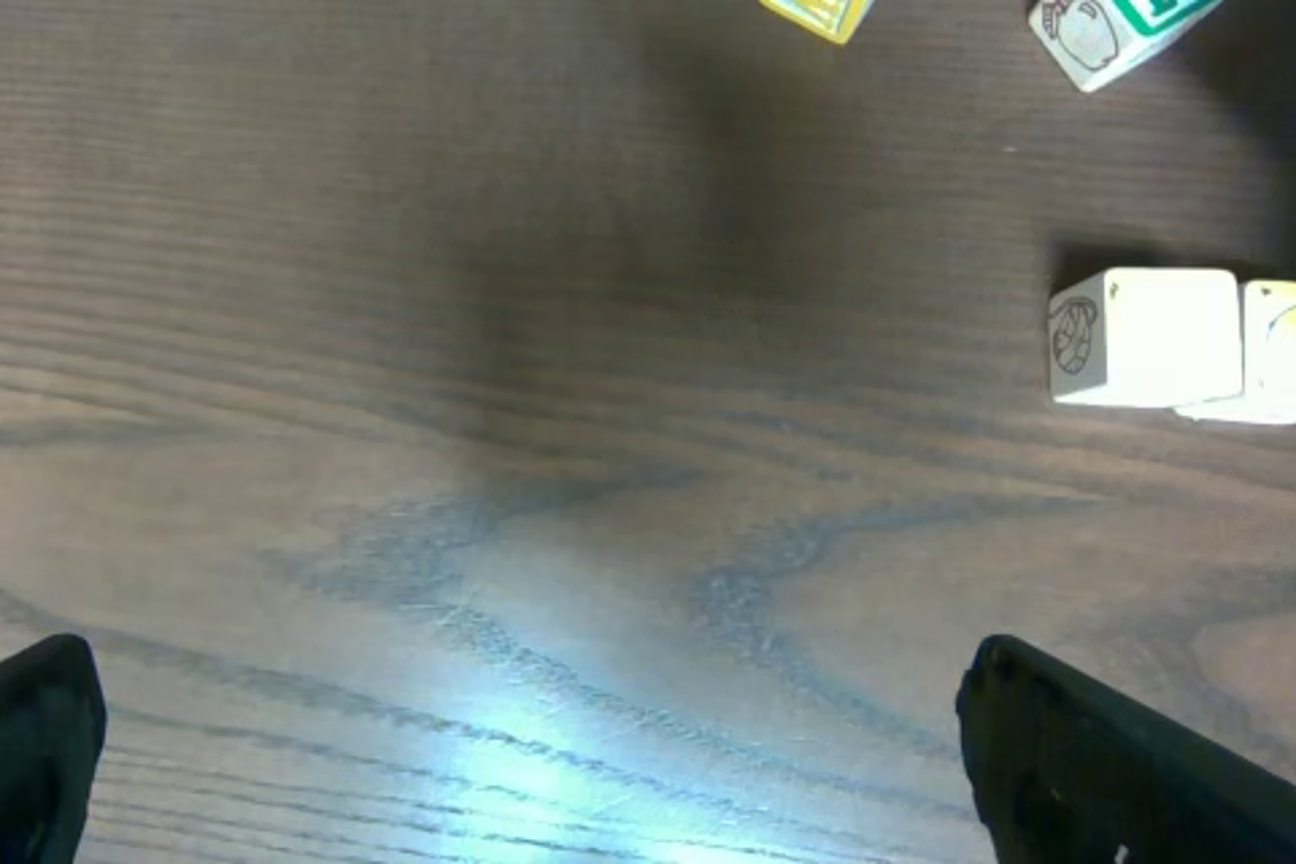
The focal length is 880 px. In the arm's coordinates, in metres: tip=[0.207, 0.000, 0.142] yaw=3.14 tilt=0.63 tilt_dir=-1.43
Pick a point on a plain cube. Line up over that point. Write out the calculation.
Plain cube: pixel (1143, 322)
Spot straight below the gripper: (572, 591)
Gap right in the image: about 0.138 m
Gap up in the image: about 0.067 m
Image right, in the arm's axes = (cos(yaw), sin(yaw)) = (cos(3.14), sin(3.14)) = (-1.000, 0.002)
Image up, in the arm's axes = (-sin(yaw), cos(yaw)) = (-0.002, -1.000)
Move = gap right * image right + gap up * image up = 0.138 * (-1.000, 0.002) + 0.067 * (-0.002, -1.000) = (-0.138, -0.067) m
Target = tip + move = (0.207, 0.000) + (-0.138, -0.067) = (0.069, -0.067) m
Distance to move = sqrt((-0.138)^2 + (-0.067)^2) = 0.153 m
Lined up before the move (within 0.02 m)? 0.153 >= 0.02, so no
